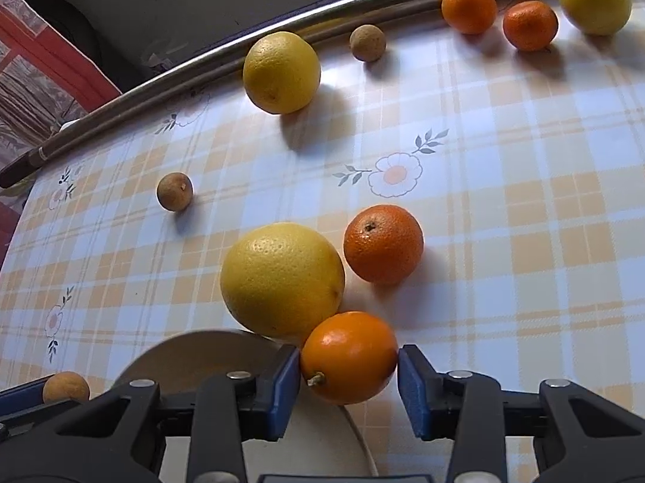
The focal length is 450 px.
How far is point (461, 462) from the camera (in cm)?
6.3
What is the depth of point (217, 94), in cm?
37.1
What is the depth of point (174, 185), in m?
0.298
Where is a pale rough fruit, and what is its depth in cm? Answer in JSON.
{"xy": [281, 276], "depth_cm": 18.8}
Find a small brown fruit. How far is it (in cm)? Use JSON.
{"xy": [175, 190], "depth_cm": 29.8}
